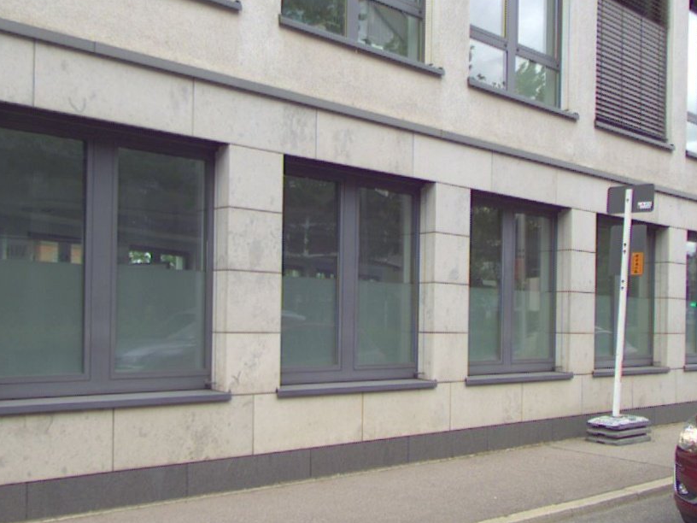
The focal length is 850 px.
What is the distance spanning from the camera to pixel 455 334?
29.7ft

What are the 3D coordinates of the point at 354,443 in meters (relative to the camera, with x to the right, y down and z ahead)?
(0.04, 1.63, 7.87)

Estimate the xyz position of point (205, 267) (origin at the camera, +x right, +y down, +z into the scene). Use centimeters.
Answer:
(-120, 4, 703)

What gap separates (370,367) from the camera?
837cm

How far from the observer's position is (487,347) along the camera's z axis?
979cm

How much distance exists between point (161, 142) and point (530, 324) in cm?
555

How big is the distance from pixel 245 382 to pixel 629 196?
596cm

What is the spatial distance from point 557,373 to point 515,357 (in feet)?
1.99

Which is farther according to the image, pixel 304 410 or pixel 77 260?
pixel 304 410

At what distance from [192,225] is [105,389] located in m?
1.50

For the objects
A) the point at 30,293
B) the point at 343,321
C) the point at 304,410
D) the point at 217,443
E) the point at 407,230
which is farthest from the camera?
the point at 407,230

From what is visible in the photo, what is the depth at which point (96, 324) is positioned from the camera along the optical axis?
244 inches

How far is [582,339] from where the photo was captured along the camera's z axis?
1092 cm

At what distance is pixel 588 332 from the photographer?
433 inches

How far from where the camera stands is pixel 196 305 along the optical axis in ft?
22.8

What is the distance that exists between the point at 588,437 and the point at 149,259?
6.35m

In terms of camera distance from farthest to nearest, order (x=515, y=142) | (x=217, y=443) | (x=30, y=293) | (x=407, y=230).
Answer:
1. (x=515, y=142)
2. (x=407, y=230)
3. (x=217, y=443)
4. (x=30, y=293)

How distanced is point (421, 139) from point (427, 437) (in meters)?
2.89

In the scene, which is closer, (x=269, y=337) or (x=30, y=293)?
(x=30, y=293)

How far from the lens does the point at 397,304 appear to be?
28.8ft

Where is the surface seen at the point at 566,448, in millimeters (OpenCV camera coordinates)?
(2401, 2005, 9595)

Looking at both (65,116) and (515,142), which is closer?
(65,116)

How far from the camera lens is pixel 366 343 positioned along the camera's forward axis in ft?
27.5
